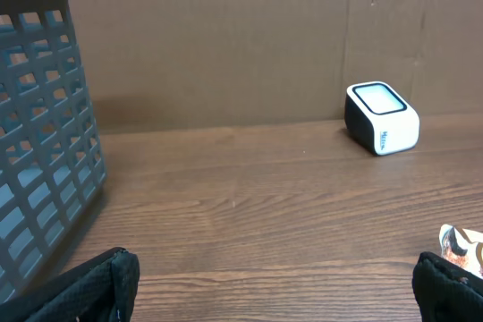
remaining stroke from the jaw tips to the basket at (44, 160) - 16.8cm.
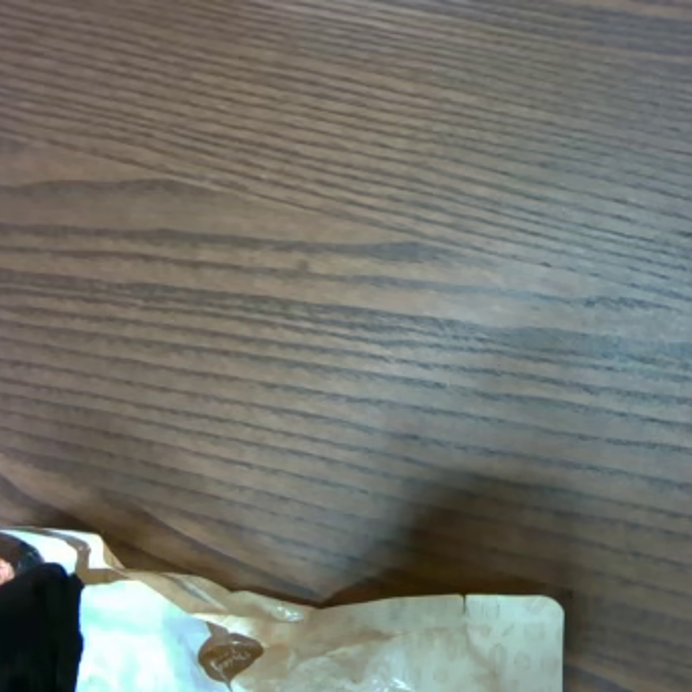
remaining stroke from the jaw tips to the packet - 7.7cm.
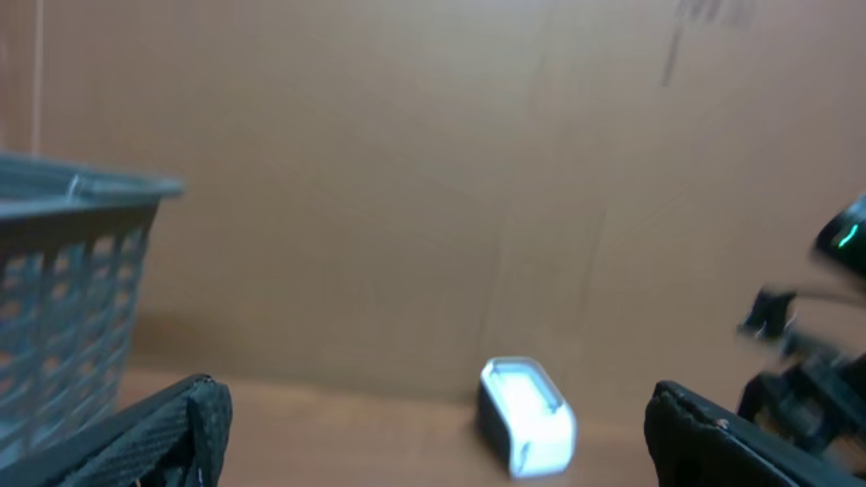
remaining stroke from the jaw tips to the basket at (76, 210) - 15.9cm.
